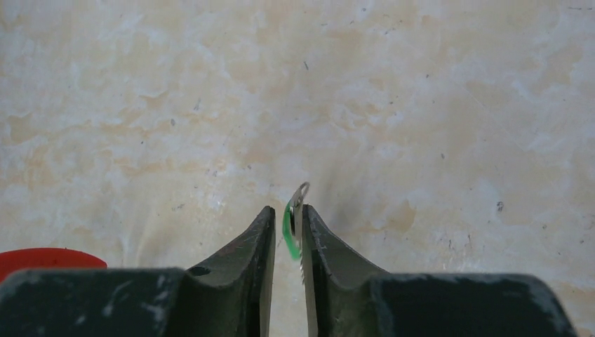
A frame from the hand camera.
The green-headed key seen at (289, 227) sits 21.3 centimetres from the camera.
The point at (244, 117) sits 23.0 centimetres from the camera.
The point at (359, 131) sits 20.8 centimetres from the camera.
The point at (276, 200) sits 21.8 centimetres from the camera.
The point at (436, 109) sits 19.7 centimetres from the camera.
The point at (466, 208) sits 18.7 centimetres from the camera.
The depth at the point at (420, 229) is 19.3 centimetres.
A straight line from the green-headed key seen at (289, 227) to the point at (244, 117) would be 8.9 centimetres long.
